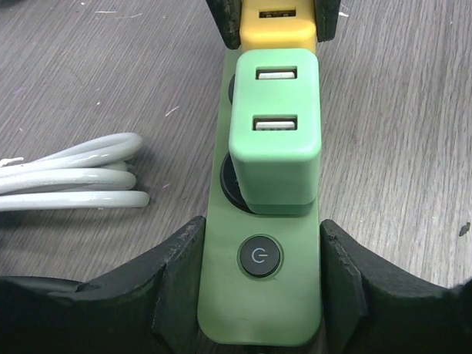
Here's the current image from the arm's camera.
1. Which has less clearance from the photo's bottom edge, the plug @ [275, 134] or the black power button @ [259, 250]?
The black power button
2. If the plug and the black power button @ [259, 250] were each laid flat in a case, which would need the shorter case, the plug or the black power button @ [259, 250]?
The black power button
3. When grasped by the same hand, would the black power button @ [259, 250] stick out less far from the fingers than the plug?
Yes
